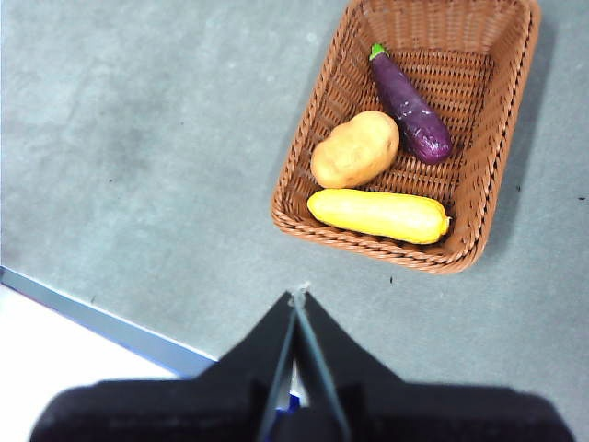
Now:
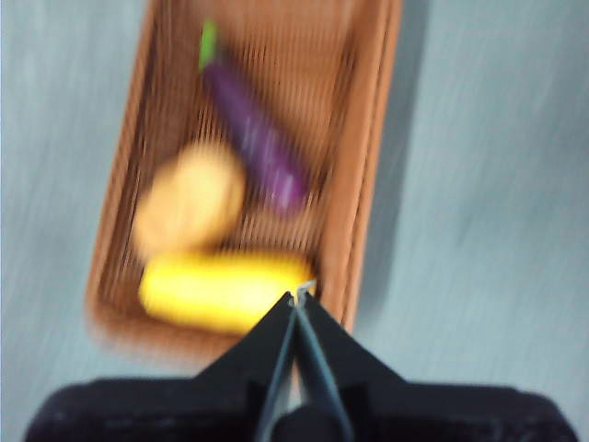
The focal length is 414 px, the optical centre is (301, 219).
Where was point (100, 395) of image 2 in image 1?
on the gripper
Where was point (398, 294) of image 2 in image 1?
[516, 246]
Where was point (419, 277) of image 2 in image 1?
[536, 234]
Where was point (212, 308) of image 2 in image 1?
[362, 225]
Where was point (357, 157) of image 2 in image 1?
[496, 122]
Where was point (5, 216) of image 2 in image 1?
[193, 164]
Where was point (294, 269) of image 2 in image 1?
[433, 204]
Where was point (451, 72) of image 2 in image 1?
[573, 80]
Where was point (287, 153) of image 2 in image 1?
[436, 118]
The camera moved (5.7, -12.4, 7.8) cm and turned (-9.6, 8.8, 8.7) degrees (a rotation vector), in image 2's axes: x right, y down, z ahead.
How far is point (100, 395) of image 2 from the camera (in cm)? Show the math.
In image 1: it moves with the camera, so can't triangulate
Estimated depth ~ 5.4 cm
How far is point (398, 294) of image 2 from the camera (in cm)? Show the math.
In image 1: (516, 246)
Lens distortion: small
Corrected for the turn = (516, 246) rotated by (9.6, -8.8, -8.7) degrees = (439, 151)
Disparity in y = 151 - 294 = -143 px
Pixels from centre = 151 - 219 = -68 px
Depth = (focal length * move down - pixels from centre * move ahead) / disparity = (414 * (-12.4) - (-68) * 7.8) / (-143) = (-5133.6 - (-530.4)) / (-143) = -4603.2 / (-143) = 32.2 cm
